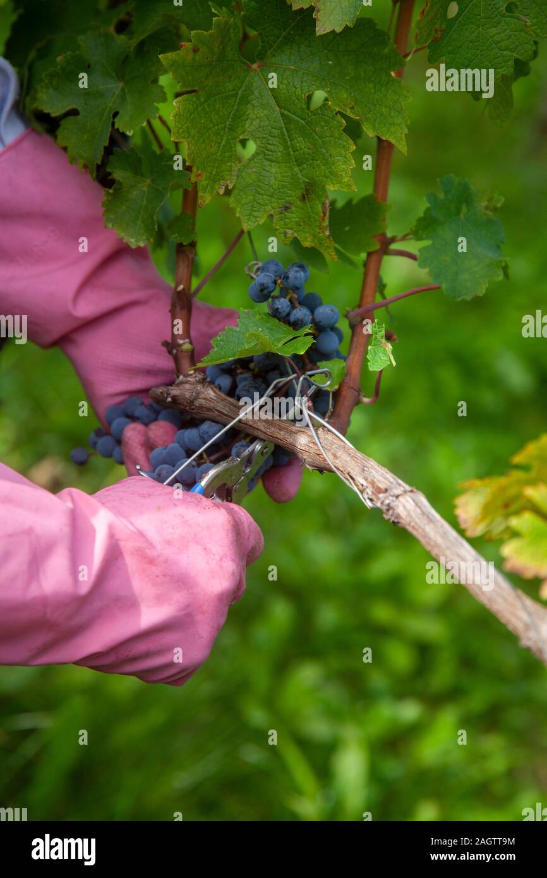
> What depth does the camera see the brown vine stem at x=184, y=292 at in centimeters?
The z-distance from the camera to the brown vine stem at x=184, y=292 is 83 cm.
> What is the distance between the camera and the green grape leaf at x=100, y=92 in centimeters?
The range from the camera to the green grape leaf at x=100, y=92 is 80 cm.
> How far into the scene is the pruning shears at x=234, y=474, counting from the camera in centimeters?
The camera is separated from the pruning shears at x=234, y=474 by 78 cm.
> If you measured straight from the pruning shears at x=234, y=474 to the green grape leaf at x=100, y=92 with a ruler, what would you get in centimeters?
The vector from the pruning shears at x=234, y=474 to the green grape leaf at x=100, y=92 has a length of 26 cm.
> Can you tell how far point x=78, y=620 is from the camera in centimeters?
From the lens, point x=78, y=620 is about 70 cm away.
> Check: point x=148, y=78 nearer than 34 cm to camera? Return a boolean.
False
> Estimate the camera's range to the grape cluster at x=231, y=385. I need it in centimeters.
From the lens, the grape cluster at x=231, y=385 is about 81 cm away.
